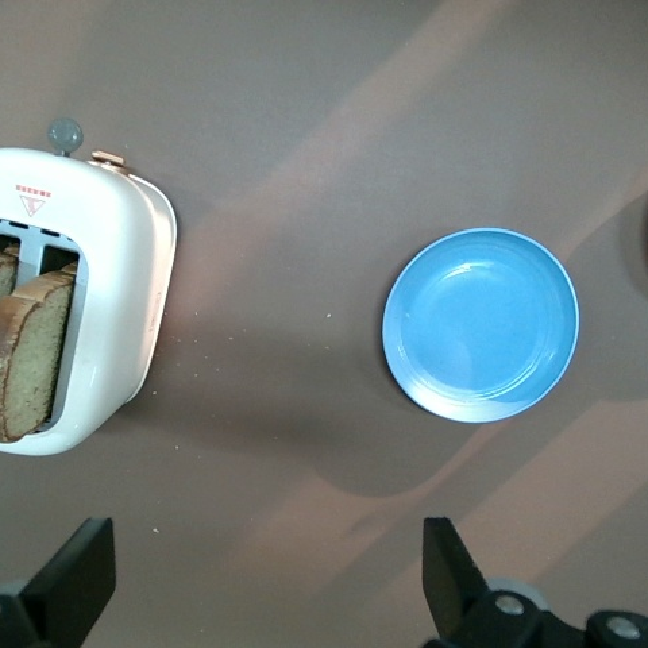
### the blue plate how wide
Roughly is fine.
199mm

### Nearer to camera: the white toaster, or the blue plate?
the white toaster

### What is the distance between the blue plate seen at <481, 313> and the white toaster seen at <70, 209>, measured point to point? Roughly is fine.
397mm

